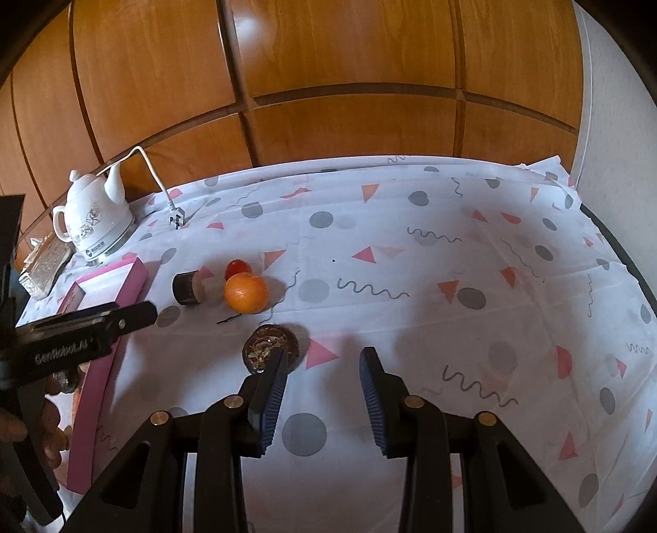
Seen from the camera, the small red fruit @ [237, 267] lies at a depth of 0.24 metres.
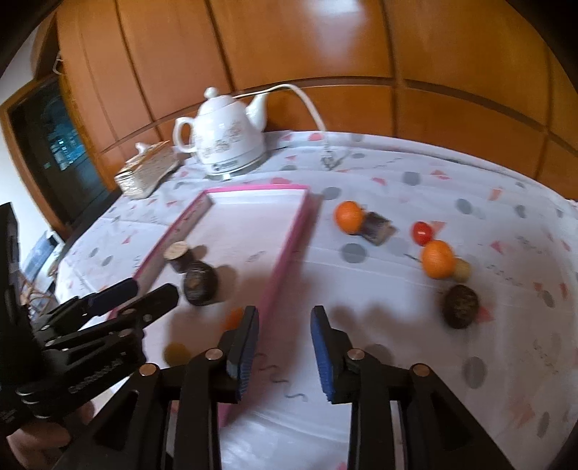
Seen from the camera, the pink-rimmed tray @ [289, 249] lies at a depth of 0.24 metres.
